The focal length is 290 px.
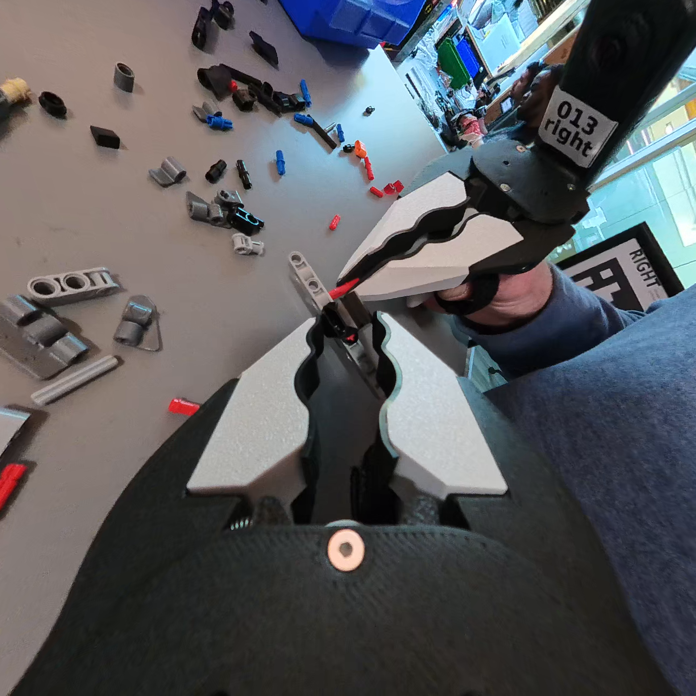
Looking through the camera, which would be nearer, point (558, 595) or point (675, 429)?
point (558, 595)

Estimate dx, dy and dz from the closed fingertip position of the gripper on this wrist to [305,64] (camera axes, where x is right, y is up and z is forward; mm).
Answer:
(-39, 246, 118)

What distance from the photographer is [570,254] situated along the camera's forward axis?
3.043m

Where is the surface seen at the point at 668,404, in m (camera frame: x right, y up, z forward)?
(0.176, -0.031, 0.160)

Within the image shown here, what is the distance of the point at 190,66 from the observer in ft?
0.574

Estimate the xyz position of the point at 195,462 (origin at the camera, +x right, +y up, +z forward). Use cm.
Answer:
(-3.5, -2.7, 6.8)

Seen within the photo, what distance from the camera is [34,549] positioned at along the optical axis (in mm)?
82

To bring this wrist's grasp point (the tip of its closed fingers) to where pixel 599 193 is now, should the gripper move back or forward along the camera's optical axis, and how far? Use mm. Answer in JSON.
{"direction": "forward", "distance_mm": 3041}

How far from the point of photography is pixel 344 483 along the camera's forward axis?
157mm

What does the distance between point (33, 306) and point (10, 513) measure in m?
0.060

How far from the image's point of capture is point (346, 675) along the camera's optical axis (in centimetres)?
3.7

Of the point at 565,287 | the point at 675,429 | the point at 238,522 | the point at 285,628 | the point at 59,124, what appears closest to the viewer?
the point at 285,628

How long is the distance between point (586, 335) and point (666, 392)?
0.333 feet

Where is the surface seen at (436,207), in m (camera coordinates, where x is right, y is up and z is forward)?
(0.050, 0.079, 0.165)

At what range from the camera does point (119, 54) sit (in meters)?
0.146

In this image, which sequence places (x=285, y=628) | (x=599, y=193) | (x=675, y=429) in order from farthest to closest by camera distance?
1. (x=599, y=193)
2. (x=675, y=429)
3. (x=285, y=628)

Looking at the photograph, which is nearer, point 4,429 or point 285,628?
point 285,628

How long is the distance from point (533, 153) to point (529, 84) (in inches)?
122.32

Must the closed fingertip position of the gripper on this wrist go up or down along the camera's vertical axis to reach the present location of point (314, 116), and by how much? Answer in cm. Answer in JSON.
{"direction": "up", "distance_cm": 18.4}

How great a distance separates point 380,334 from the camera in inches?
4.78

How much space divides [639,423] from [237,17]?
1.265 feet

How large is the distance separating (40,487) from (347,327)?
0.111 metres

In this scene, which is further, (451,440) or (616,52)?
(616,52)

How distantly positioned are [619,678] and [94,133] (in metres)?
0.213

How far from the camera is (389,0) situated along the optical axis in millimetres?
310

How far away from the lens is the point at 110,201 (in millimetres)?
122

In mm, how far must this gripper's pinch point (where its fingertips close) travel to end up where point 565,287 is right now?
201
